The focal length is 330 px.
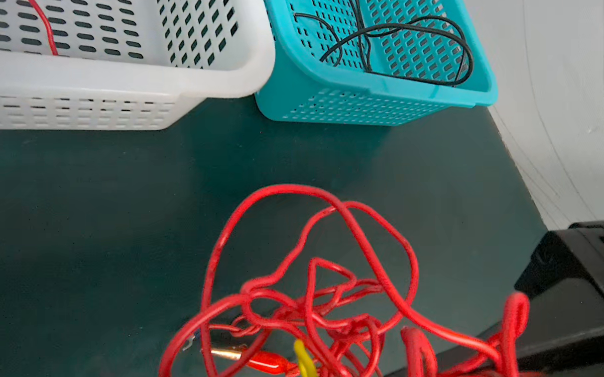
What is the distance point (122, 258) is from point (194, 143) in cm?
9.8

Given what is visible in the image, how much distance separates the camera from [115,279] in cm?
20.5

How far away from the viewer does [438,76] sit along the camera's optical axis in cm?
39.1

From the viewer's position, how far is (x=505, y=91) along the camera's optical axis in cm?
58.8

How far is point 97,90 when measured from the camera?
0.141 m

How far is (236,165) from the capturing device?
280 millimetres

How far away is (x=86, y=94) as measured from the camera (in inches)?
5.50

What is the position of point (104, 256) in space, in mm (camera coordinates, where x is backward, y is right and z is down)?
(-206, -123, 40)

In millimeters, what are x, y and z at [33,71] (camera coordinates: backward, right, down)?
(-128, -100, -40)

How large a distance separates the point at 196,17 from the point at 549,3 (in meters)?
0.550

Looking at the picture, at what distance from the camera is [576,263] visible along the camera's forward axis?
0.408 feet

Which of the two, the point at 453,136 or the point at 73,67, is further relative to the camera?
the point at 453,136

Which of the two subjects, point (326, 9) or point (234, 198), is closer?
point (234, 198)

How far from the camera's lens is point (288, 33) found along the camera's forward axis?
0.212 meters

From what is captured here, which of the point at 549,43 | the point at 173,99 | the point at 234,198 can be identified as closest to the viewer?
the point at 173,99

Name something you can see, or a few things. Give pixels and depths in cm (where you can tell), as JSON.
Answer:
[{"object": "red cables", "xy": [252, 289]}, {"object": "red clip", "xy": [270, 361]}, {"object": "yellow cable", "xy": [309, 366]}, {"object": "basket", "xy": [36, 66], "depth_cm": 13.0}]

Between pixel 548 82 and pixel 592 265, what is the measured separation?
533mm

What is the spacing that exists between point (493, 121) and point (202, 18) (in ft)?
1.648
